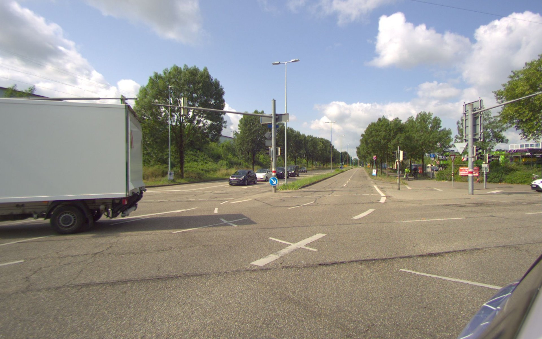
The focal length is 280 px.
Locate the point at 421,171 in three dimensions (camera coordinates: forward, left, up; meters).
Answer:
(47.54, -26.18, -0.77)

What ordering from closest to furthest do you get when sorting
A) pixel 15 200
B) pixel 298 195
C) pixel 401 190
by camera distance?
pixel 15 200
pixel 298 195
pixel 401 190

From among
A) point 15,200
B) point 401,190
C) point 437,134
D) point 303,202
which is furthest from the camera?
point 437,134

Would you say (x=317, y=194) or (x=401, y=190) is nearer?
(x=317, y=194)

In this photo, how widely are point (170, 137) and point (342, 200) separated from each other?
80.9ft

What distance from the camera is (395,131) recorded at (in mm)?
40650

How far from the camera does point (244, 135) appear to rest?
52.2 meters

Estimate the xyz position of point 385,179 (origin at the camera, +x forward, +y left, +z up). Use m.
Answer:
(35.46, -14.89, -1.66)

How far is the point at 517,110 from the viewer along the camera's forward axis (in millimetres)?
30312

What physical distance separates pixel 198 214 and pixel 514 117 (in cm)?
3981

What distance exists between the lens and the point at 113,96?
54.4 feet

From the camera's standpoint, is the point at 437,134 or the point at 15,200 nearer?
the point at 15,200

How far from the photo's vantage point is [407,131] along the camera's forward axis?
41.6m

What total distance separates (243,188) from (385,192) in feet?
36.2

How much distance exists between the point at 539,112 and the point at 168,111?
39444 mm

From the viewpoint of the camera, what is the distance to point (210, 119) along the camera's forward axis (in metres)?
32.0

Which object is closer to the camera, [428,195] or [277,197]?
[277,197]

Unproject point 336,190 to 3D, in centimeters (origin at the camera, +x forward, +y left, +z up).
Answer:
(2159, -536, -178)

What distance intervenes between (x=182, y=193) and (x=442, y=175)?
3250 centimetres

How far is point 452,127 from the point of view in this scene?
40620 millimetres

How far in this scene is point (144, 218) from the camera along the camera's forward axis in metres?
9.59

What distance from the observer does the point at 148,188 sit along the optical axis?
24.2 m

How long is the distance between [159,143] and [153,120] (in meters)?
2.43
